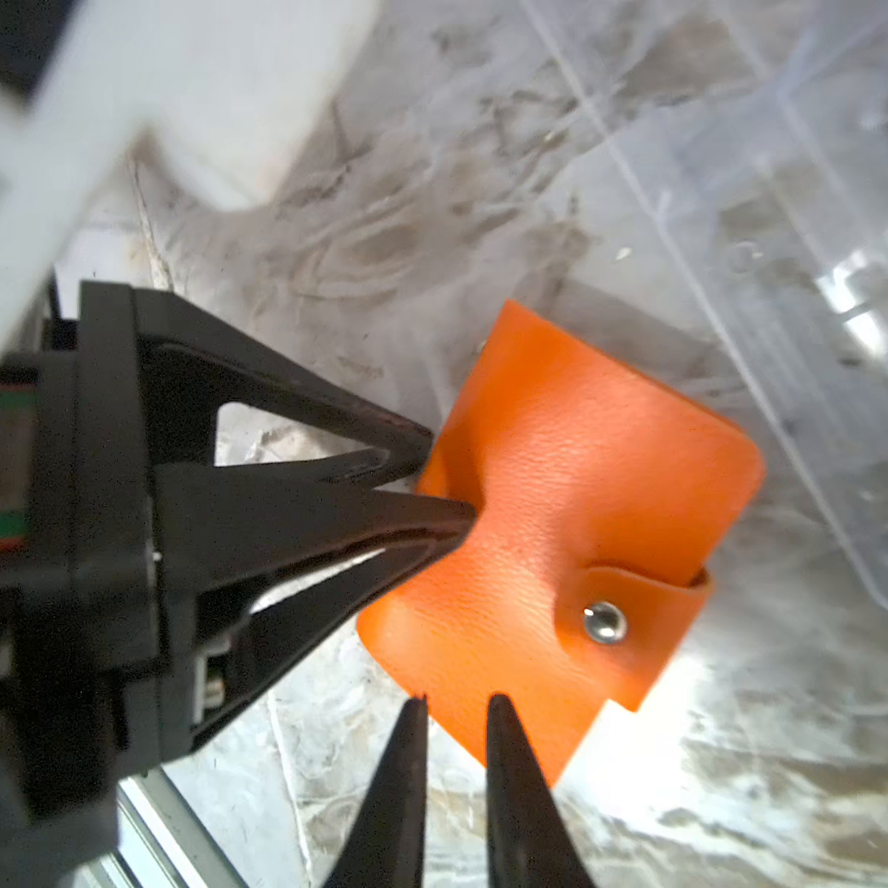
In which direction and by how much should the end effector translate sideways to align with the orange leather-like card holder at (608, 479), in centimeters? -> Right 3.6 centimeters.
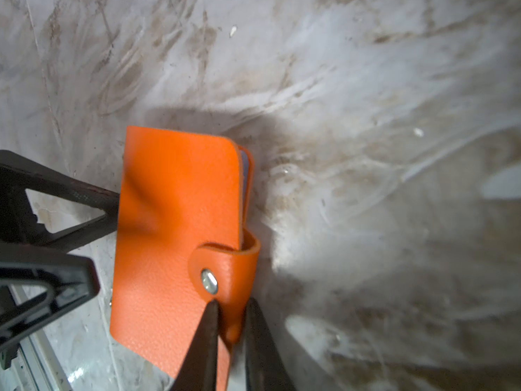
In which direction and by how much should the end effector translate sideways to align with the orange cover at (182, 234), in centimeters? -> Left 2.0 centimeters.
